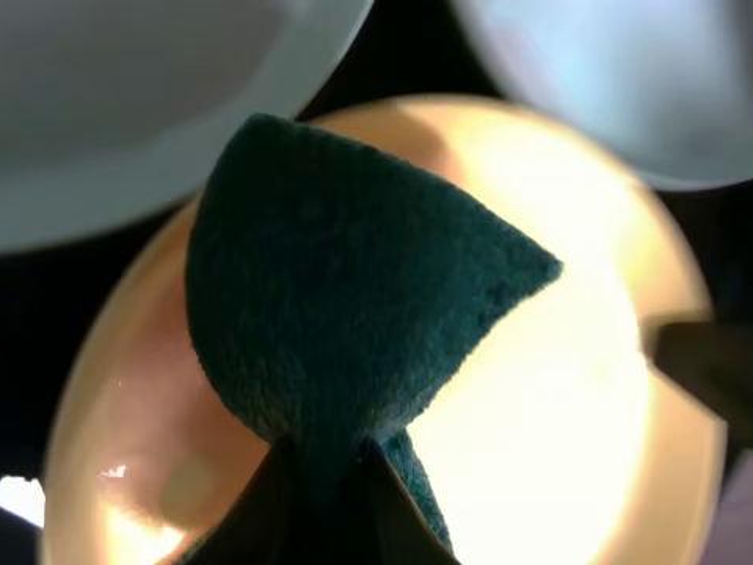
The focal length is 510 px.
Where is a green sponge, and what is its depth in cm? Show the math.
Pixel: (358, 272)
Opposite edges: (214, 172), (444, 381)
Size in the image = sqrt((444 - 214)**2 + (381 - 172)**2) = 311 px
Actual size ~ 5.6 cm
Distance = focal length * actual size / size in the image = 510 * 5.6 / 311 = 9.2 cm
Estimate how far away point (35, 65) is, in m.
0.099
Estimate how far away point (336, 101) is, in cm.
13.0
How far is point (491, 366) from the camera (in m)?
0.147
